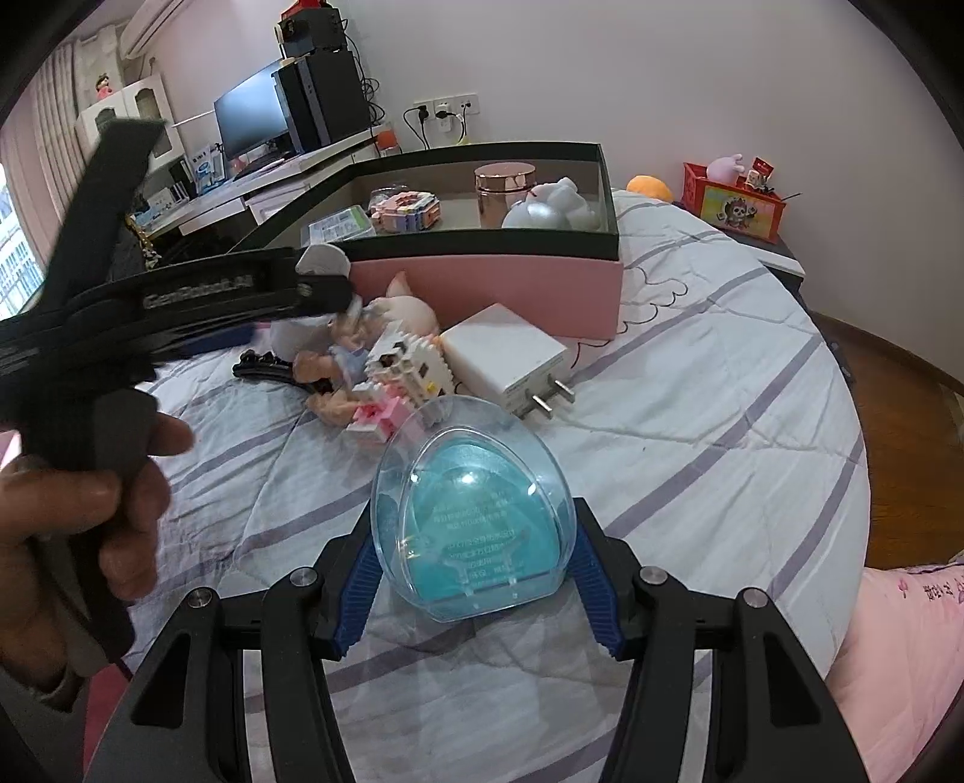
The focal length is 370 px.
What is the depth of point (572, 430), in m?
0.150
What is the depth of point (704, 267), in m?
0.212
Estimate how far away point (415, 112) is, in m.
1.053
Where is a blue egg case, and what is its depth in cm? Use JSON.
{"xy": [473, 530], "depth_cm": 9.4}
